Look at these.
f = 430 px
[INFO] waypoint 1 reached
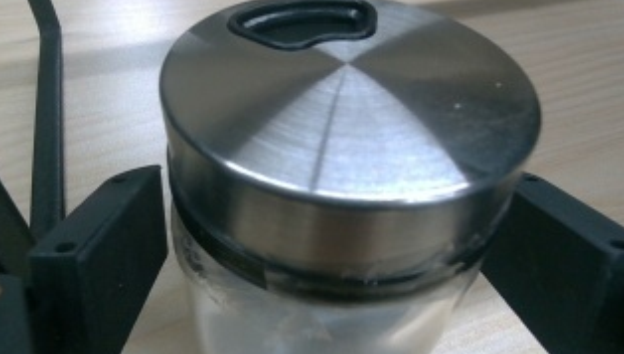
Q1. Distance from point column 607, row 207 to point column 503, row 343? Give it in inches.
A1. 3.5 inches

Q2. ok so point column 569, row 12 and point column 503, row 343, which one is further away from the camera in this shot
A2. point column 569, row 12

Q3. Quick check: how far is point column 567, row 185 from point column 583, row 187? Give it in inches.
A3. 0.3 inches

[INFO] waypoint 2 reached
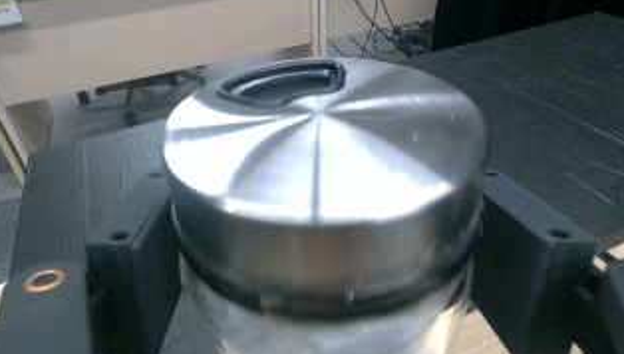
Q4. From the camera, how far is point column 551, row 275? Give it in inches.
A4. 2.8 inches

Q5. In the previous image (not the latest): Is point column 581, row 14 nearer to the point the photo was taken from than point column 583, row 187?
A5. nope

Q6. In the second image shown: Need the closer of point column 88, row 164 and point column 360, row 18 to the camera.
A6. point column 88, row 164

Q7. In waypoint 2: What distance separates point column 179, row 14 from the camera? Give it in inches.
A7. 57.2 inches

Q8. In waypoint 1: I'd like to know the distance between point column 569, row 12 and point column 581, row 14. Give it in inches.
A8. 0.3 inches

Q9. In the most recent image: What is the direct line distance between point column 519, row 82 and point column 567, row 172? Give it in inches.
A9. 4.2 inches

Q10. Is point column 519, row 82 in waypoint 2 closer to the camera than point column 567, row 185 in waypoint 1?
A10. nope

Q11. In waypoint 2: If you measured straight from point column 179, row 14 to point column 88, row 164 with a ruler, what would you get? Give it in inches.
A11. 53.9 inches

